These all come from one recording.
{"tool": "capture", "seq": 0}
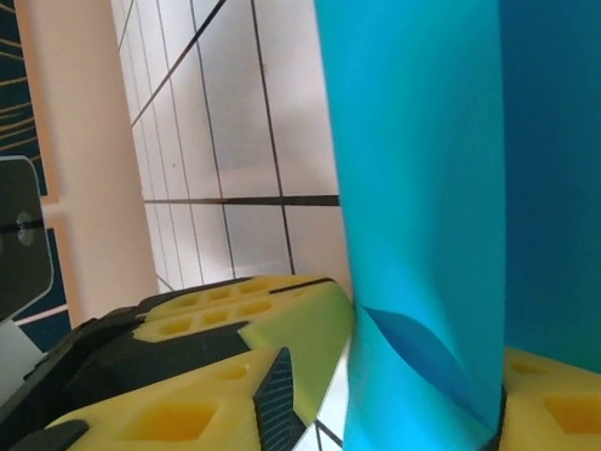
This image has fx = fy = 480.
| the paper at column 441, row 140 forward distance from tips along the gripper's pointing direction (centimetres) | 3.5 |
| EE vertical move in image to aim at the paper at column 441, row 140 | up |
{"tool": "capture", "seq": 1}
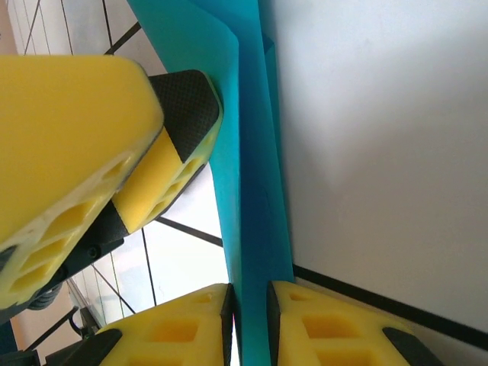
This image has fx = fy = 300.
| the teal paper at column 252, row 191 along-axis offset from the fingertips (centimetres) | 1.7 |
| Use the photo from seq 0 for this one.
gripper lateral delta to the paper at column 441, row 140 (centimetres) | right 1.5 |
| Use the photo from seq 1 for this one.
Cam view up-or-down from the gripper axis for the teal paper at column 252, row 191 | up |
